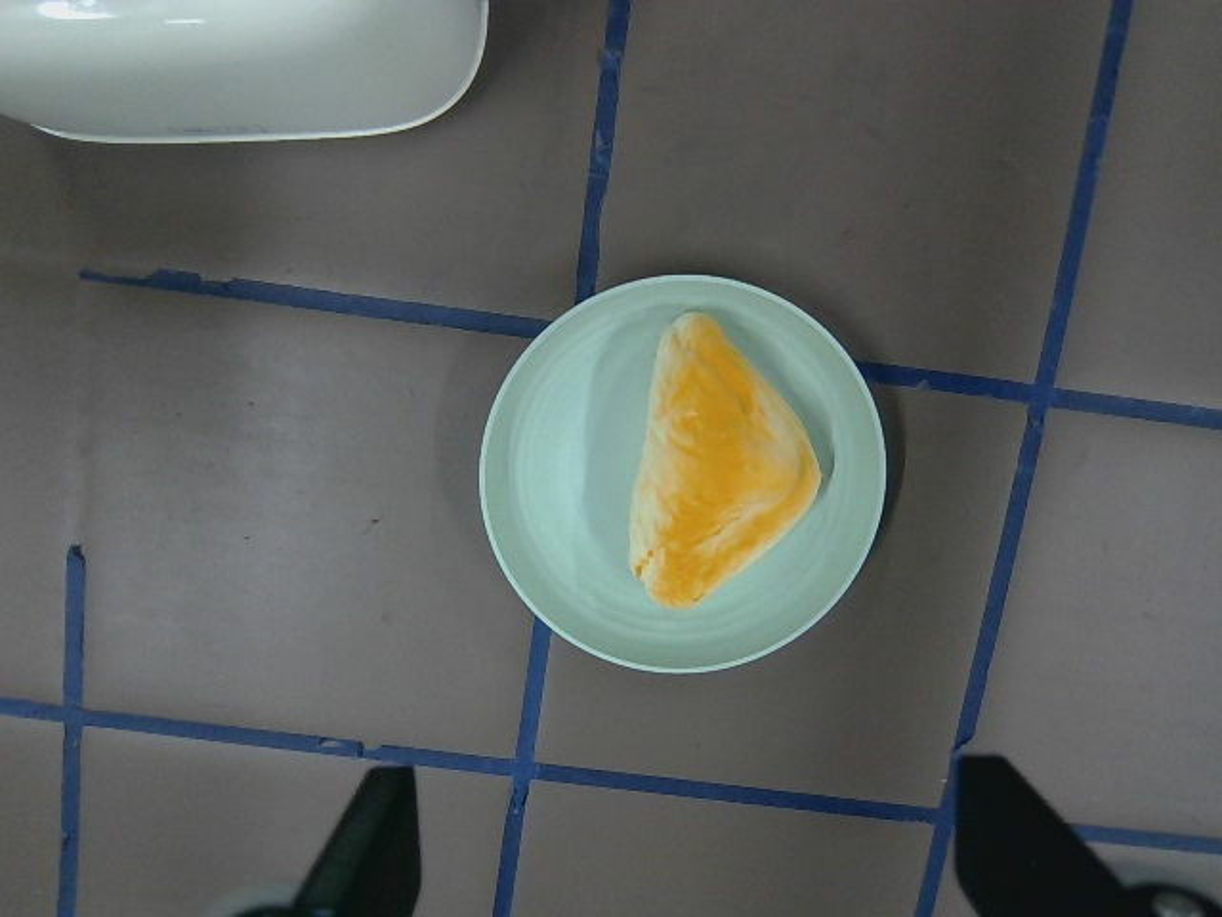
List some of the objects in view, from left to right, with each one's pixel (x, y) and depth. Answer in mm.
1. white dish: [132, 71]; 301 mm
2. light green plate: [564, 434]; 450 mm
3. golden triangular pastry: [728, 467]; 413 mm

